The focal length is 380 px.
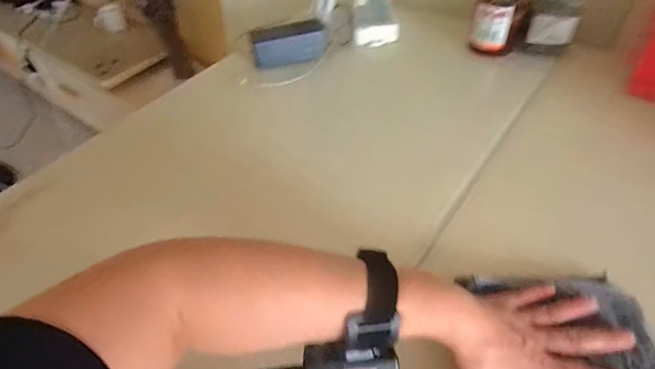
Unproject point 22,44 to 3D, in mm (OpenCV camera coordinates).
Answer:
(-1432, -658, 1807)

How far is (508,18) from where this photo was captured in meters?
0.581

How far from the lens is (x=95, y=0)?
1.745m

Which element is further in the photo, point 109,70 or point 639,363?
point 109,70

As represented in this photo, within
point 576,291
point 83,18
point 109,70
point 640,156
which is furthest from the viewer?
point 83,18

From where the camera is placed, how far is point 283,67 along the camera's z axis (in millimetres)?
657

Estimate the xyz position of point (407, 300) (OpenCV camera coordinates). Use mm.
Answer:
(52, 76, 251)

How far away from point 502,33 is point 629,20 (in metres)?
0.211

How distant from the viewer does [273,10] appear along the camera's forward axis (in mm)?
964

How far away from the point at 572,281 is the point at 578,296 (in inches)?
0.64

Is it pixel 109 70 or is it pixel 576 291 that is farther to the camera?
pixel 109 70

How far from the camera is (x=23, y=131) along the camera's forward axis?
1.876 meters

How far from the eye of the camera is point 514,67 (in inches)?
25.42

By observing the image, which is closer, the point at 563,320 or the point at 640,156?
the point at 563,320

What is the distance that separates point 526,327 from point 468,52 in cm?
51.4

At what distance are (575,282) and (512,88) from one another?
0.394 m

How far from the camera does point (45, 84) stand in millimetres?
1785

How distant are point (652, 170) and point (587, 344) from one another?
377mm

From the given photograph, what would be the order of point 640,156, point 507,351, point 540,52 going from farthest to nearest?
point 540,52 > point 640,156 > point 507,351

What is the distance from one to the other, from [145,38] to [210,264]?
4.814 ft

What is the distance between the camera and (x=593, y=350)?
29.4 centimetres

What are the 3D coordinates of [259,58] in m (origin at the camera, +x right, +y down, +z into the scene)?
(-0.113, -0.210, 0.641)

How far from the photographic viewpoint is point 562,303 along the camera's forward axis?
32.6cm
